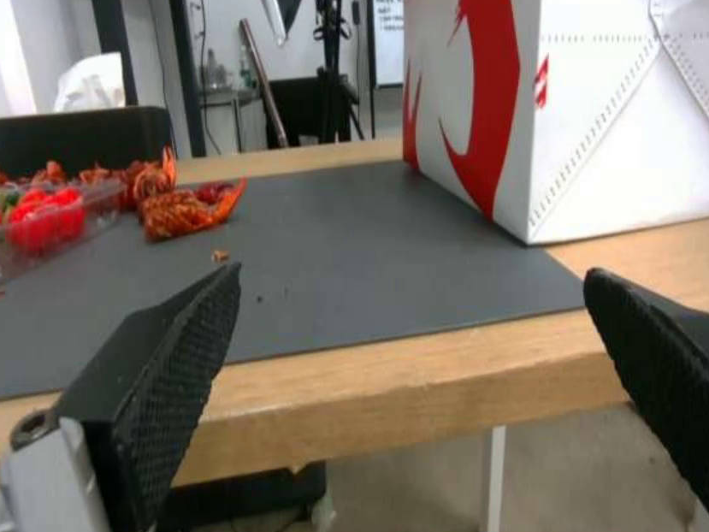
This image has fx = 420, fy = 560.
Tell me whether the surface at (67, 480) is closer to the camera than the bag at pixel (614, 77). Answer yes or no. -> yes
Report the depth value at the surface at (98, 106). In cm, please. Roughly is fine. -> 70 cm
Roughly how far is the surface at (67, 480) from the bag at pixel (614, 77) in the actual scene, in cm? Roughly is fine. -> 30 cm
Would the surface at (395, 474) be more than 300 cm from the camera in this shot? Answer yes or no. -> no
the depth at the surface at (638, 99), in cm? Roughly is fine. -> 26 cm
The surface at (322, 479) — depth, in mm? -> 1200 mm
